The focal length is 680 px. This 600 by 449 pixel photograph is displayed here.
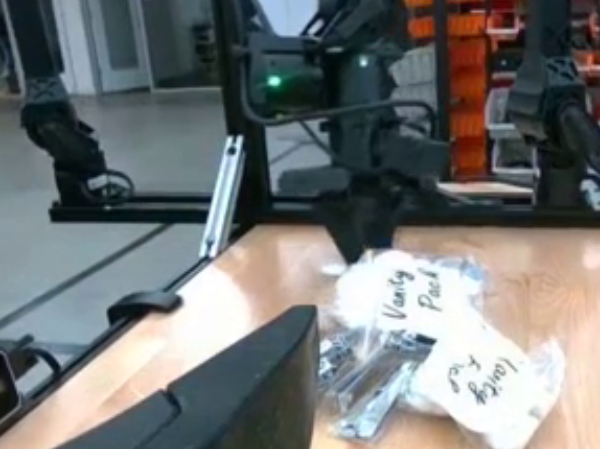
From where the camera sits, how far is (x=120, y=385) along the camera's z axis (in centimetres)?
49.2

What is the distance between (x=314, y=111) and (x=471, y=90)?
1872mm

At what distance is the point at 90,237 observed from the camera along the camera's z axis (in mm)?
3449

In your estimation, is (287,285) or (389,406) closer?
(389,406)

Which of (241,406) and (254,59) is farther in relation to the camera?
(254,59)

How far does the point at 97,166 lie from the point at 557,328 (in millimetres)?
610

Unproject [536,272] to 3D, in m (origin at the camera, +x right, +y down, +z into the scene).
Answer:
(0.216, 0.044, 0.591)

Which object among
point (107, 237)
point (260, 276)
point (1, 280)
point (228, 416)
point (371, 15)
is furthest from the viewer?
point (107, 237)

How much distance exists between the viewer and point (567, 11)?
2.160 ft

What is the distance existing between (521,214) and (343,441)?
0.402 m

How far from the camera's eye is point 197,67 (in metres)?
4.576

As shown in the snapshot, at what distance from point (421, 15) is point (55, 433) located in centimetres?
216.5

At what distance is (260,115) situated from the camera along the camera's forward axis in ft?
1.981

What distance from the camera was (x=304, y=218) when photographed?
79.9 centimetres

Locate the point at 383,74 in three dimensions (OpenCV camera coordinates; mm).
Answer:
(77, -136, 602)

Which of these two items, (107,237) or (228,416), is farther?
(107,237)

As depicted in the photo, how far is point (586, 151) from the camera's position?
671mm

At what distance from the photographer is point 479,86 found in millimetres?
2313

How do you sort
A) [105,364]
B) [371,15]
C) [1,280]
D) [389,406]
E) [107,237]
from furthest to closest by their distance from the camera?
[107,237], [1,280], [371,15], [105,364], [389,406]

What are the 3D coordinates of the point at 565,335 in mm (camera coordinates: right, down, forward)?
(198, 83, 479)

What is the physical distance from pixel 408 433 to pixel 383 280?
14.7 cm

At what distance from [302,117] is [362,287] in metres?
0.171

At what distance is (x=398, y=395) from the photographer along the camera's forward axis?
1.388 ft
